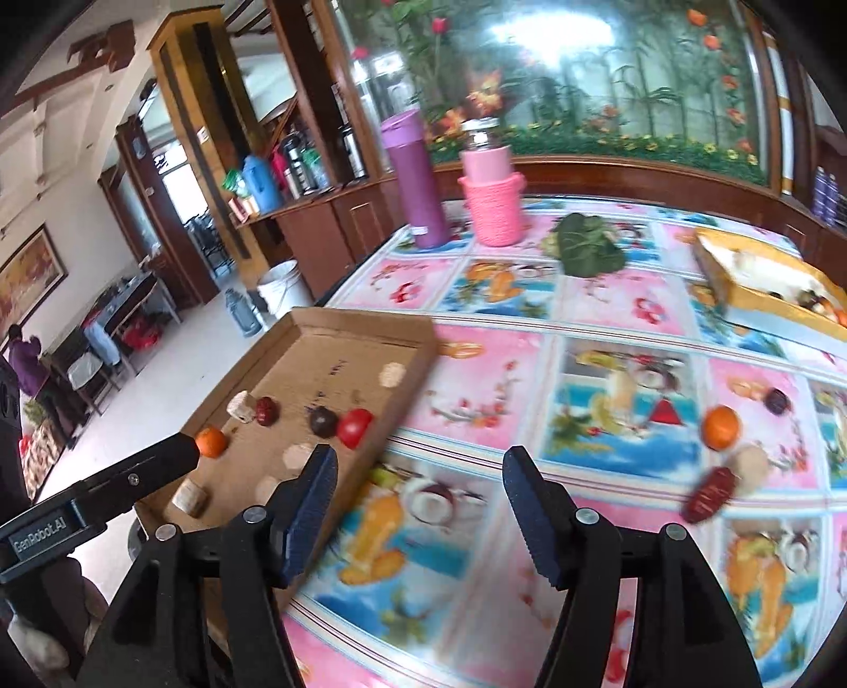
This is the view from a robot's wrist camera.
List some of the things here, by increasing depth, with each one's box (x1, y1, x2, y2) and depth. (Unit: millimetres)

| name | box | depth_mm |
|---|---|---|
| beige round food piece | [255, 475, 282, 505] | 209 |
| beige round food piece | [171, 478, 208, 518] | 218 |
| beige round food piece | [282, 442, 315, 470] | 231 |
| red tomato | [336, 408, 374, 449] | 235 |
| dark round fruit | [309, 406, 339, 439] | 252 |
| beige round food piece | [379, 362, 406, 388] | 268 |
| dark round fruit | [255, 396, 279, 427] | 281 |
| brown cardboard box | [136, 308, 438, 556] | 331 |
| green leafy vegetable | [554, 213, 626, 278] | 333 |
| purple bottle | [381, 110, 450, 249] | 371 |
| pink bottle | [459, 118, 526, 247] | 377 |
| blue plastic jug | [242, 155, 284, 214] | 1359 |
| white bucket | [257, 260, 314, 318] | 1781 |
| blue plastic jug | [225, 288, 262, 337] | 1937 |

